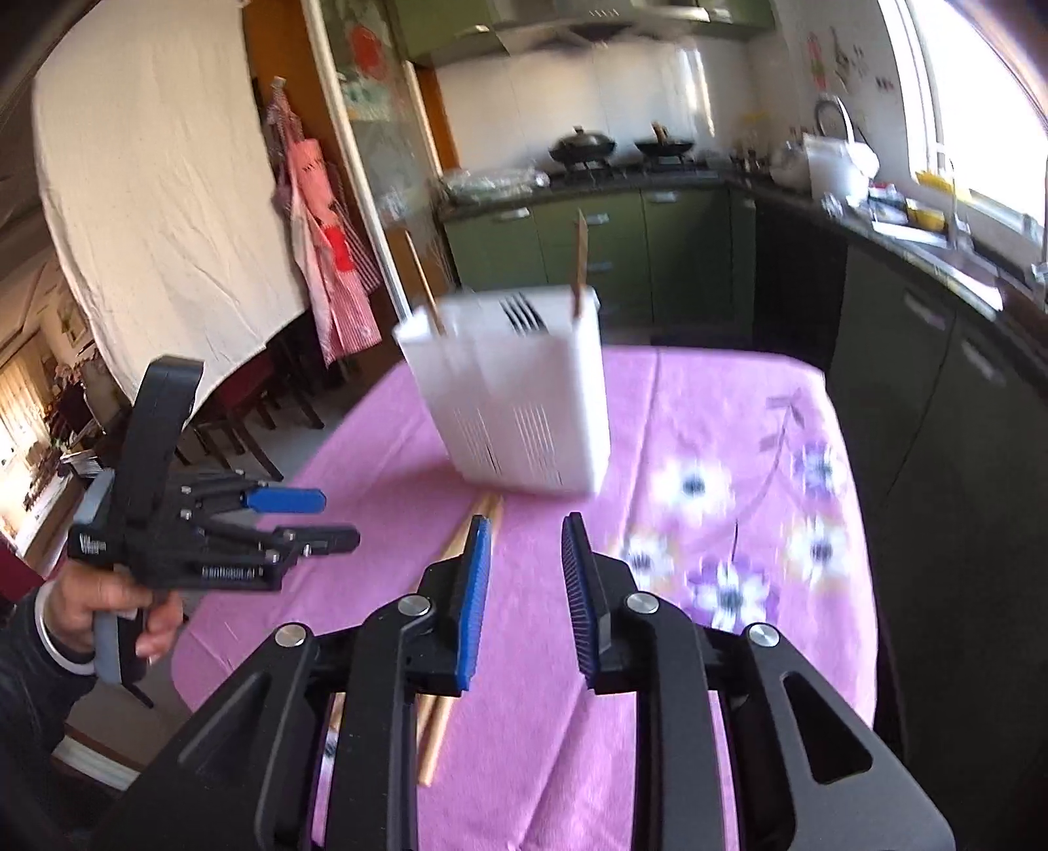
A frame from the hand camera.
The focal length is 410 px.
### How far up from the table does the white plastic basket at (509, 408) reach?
I'd say 6.2 inches.

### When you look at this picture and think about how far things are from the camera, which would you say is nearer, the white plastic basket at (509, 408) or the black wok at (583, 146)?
Closer: the white plastic basket

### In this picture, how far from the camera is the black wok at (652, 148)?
57.1 inches from the camera.

